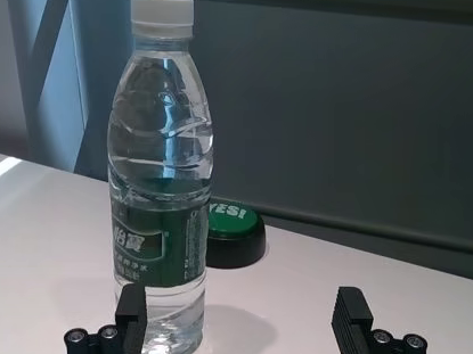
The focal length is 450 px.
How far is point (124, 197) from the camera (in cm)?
25.0
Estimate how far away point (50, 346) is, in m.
0.321
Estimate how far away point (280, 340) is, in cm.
34.1
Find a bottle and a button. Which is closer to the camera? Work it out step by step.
Bottle: at (160, 191), depth ≈ 24.4 cm
Button: at (233, 232), depth ≈ 41.1 cm
Compare the depths: 24.4 < 41.1
Closer to the camera: bottle
